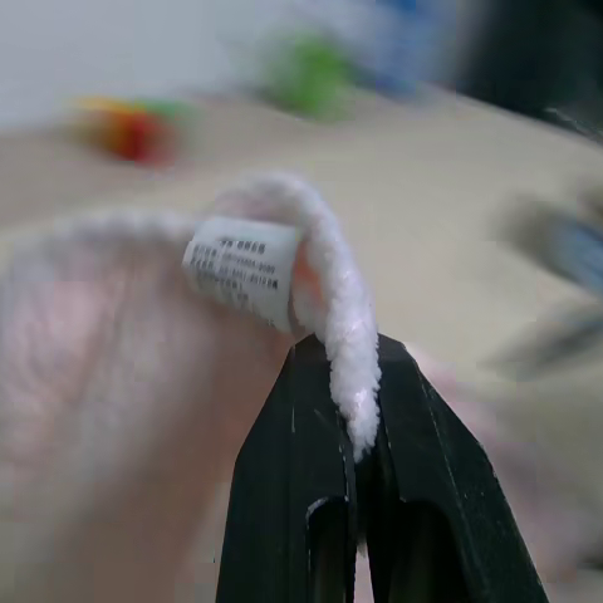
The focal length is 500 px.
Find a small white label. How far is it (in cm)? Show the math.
Pixel: (239, 270)
Edges: (235, 307), (247, 220)
Apparent size = √((247 − 235)² + (307 − 220)²) = 88 px
Real size ≈ 1.8 cm
Distance = focal length × real size ÷ apparent size = 500 × 1.8 ÷ 88 = 10.2 cm
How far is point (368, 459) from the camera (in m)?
0.065
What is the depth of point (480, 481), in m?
0.060
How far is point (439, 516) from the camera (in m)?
0.058
